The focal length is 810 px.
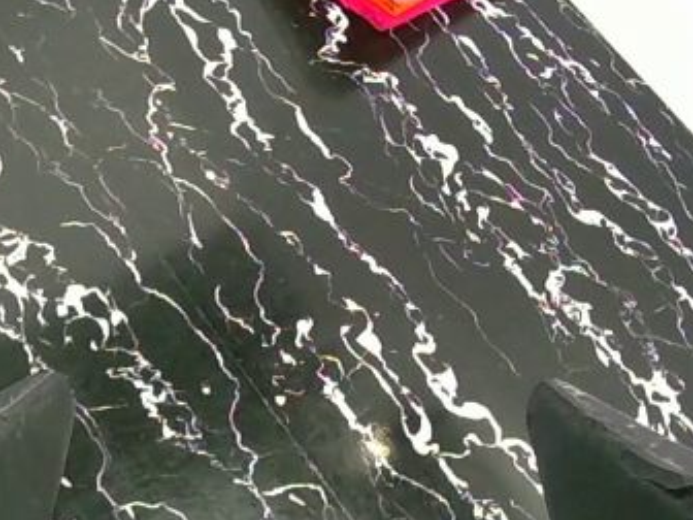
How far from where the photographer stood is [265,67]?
0.644m

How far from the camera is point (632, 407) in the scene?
0.613 meters

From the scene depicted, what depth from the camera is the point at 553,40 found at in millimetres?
781

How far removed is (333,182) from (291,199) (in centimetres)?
3.8

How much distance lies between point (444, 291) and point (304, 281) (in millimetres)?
109

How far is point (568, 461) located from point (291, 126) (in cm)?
51.7

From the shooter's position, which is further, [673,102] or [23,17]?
[673,102]

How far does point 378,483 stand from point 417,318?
12.7 cm

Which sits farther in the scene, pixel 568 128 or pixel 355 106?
pixel 568 128

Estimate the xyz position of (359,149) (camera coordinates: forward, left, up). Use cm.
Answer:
(63.8, -1.0, 8.6)

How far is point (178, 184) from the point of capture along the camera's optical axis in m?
0.568

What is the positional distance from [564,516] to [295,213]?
468 mm

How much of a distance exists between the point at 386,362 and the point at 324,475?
3.72 inches

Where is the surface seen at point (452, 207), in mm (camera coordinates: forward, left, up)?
(643, -83, 41)

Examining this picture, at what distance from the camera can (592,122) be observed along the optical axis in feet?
2.443

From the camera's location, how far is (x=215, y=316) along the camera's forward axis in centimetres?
53.1

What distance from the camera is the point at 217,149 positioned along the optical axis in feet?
1.946

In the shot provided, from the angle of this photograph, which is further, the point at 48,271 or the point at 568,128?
the point at 568,128

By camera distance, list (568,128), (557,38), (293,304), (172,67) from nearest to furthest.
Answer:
(293,304) < (172,67) < (568,128) < (557,38)

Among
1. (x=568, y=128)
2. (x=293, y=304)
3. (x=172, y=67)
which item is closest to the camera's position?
(x=293, y=304)

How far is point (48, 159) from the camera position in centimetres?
54.2

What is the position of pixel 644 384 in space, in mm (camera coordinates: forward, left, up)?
(627, -230, -97)

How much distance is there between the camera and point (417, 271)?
1.979ft
